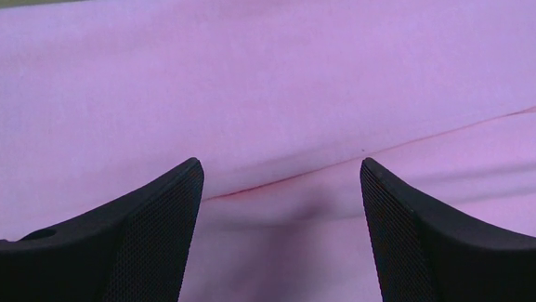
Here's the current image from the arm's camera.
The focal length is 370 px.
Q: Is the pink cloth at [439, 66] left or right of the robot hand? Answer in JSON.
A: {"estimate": "right"}
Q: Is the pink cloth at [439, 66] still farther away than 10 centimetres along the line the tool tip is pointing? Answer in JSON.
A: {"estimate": false}
